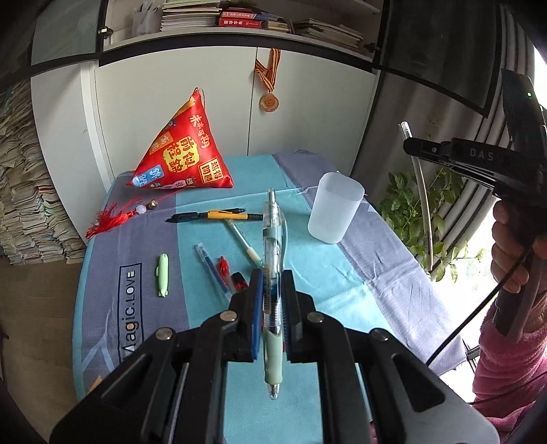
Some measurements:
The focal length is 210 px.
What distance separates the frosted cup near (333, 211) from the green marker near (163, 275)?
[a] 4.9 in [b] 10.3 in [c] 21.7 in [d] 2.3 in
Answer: [b]
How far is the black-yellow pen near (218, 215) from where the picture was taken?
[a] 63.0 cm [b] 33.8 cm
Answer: [b]
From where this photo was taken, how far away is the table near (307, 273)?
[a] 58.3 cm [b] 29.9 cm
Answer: [b]
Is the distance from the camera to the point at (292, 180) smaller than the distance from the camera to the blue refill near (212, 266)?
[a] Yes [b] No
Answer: [b]
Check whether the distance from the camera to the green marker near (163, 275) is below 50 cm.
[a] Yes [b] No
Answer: [a]
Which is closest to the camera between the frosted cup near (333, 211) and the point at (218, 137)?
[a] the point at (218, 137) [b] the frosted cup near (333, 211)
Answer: [b]
